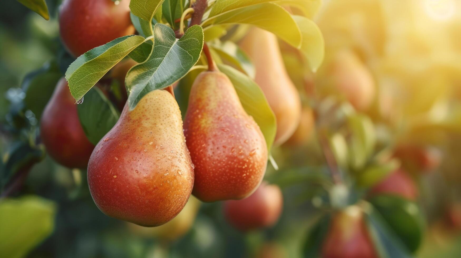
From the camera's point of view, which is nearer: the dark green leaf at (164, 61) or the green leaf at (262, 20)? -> The dark green leaf.
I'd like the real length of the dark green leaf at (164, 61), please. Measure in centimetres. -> 6.5 cm.
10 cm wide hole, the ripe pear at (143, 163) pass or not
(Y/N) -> Y.
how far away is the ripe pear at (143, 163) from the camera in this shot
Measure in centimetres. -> 36.2 cm.
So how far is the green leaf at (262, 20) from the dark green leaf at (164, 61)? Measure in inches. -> 4.0 in.
